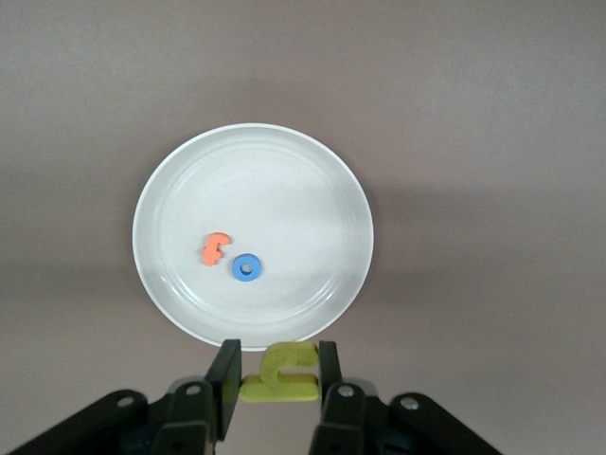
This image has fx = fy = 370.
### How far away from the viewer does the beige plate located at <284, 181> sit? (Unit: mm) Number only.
314

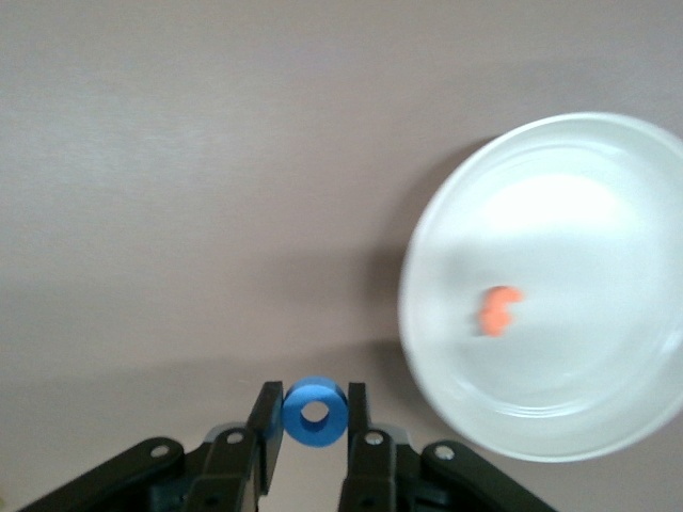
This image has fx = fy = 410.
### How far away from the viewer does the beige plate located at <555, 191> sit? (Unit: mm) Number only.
241

